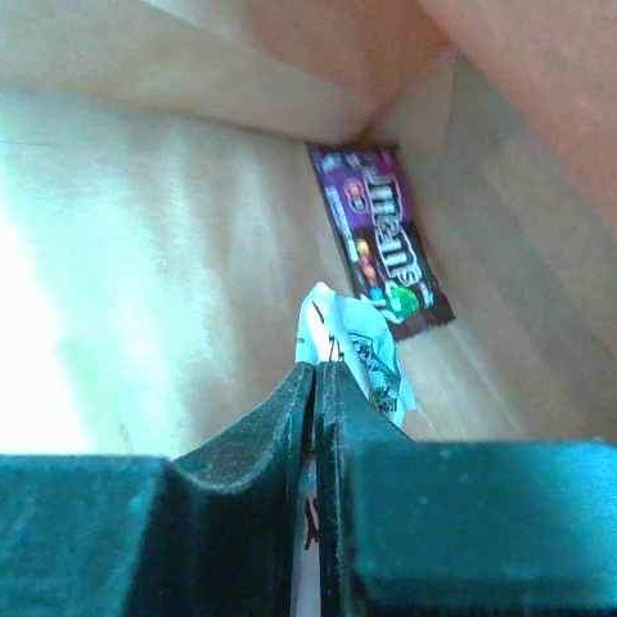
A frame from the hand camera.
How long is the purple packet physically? 12.6 cm
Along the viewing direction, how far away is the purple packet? 32.5 cm
